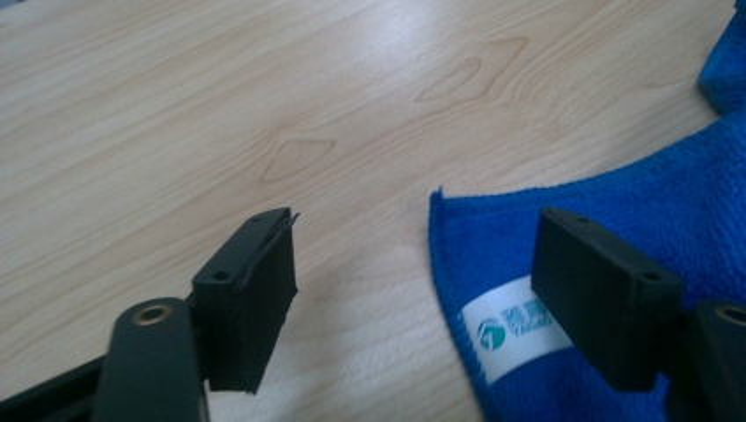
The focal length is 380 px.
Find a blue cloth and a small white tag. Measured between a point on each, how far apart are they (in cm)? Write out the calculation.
Blue cloth: at (669, 201), depth ≈ 10.3 cm
Small white tag: at (516, 333), depth ≈ 9.7 cm
Difference in the image plane ≈ 5.5 cm
Depth difference = 10.3 - 9.7 = 0.6 cm
Distance = √(difference in the image plane² + depth difference²) = √(5.5² + 0.6²) = 5.5 cm
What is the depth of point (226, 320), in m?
0.065
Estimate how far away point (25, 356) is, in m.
0.116
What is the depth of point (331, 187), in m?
0.138
